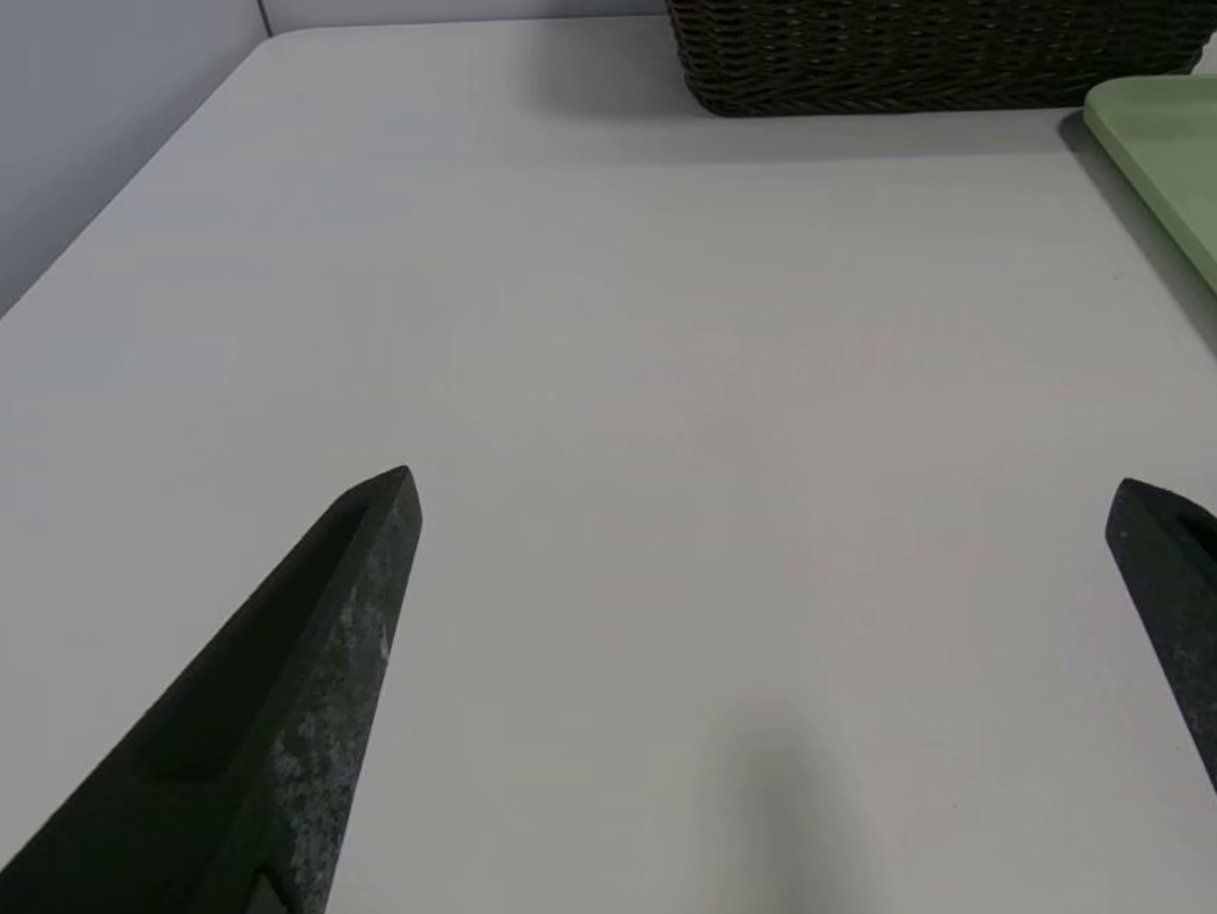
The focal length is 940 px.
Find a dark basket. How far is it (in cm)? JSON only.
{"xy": [784, 55], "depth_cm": 41.0}
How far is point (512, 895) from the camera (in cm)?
17.5
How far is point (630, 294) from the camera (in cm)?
32.7
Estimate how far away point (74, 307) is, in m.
0.334
